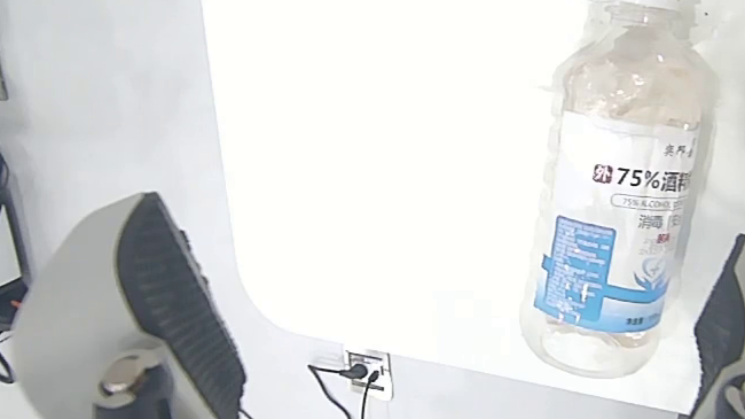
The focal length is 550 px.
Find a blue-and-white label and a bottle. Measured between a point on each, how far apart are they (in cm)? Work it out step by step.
Blue-and-white label: at (624, 180), depth ≈ 21.9 cm
Bottle: at (634, 95), depth ≈ 21.2 cm
Offset in the image plane ≈ 3.3 cm
Depth offset = 21.9 − 21.2 = 0.7 cm
Distance = √(offset in the image plane² + depth offset²) = √(3.3² + 0.7²) = 3.4 cm
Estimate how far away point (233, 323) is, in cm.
131.3
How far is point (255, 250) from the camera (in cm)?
39.2
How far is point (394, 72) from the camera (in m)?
0.313
